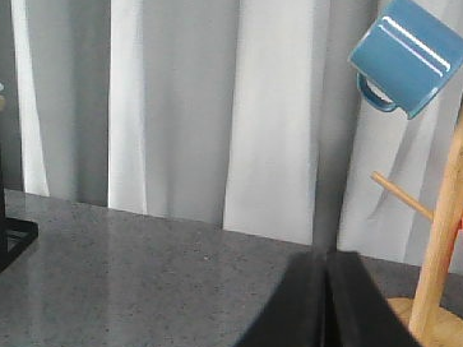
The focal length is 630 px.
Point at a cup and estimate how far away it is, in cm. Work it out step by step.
Position in the image: (407, 55)
Opposite edges: (368, 32), (440, 88)
Apparent size = √((440 − 368)² + (88 − 32)²) = 91 px
Actual size ≈ 6.5 cm
Distance from the camera = focal length × actual size / apparent size = 630 × 6.5 / 91 = 45.0 cm
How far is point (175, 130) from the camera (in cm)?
70.3
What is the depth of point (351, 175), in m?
0.685
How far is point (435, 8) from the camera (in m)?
0.574
